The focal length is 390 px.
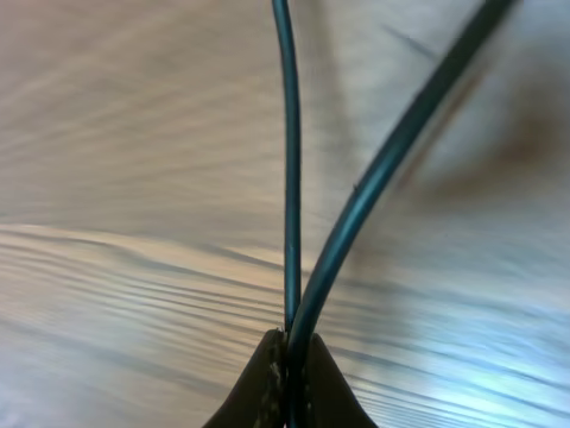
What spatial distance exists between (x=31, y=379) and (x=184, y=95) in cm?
24.8

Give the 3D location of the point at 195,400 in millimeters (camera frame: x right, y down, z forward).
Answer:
(-42, 88, 182)

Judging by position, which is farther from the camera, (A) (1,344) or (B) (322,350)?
(A) (1,344)

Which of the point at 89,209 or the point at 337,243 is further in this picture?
the point at 89,209

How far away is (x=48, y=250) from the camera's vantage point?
205mm

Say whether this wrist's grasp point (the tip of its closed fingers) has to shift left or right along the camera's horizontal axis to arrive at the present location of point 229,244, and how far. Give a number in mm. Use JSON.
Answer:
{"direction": "left", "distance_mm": 22}

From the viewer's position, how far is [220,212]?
0.460 ft

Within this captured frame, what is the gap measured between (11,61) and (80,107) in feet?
0.151

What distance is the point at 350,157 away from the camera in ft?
0.363

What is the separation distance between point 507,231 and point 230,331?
108 millimetres

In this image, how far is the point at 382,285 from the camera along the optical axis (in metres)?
0.117

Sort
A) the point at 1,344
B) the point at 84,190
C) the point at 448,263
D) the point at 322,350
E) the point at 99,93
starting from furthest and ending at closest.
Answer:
the point at 1,344 > the point at 84,190 > the point at 99,93 > the point at 448,263 > the point at 322,350

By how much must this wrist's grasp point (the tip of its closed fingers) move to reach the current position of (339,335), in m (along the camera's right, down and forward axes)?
(0.016, 0.008, 0.036)

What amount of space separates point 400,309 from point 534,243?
0.042m

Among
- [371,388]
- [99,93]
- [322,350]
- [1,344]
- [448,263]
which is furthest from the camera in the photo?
[1,344]

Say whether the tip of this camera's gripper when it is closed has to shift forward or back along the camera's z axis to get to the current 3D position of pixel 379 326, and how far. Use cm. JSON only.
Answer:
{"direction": "forward", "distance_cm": 2.7}

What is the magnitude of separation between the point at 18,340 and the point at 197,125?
22.3 cm

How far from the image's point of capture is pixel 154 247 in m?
0.163

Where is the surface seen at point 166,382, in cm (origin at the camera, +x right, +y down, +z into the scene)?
(-5.8, 8.2, 18.9)

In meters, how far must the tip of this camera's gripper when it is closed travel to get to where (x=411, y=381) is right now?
0.051

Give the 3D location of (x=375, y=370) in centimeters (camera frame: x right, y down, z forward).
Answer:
(3.1, 5.2, 12.8)

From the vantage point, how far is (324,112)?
11.0 centimetres

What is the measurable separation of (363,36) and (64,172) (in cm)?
14.7

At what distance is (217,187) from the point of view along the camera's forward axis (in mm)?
137

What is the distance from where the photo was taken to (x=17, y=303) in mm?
242

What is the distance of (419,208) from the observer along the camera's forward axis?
4.14 inches

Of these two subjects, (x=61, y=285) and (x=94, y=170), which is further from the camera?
(x=61, y=285)
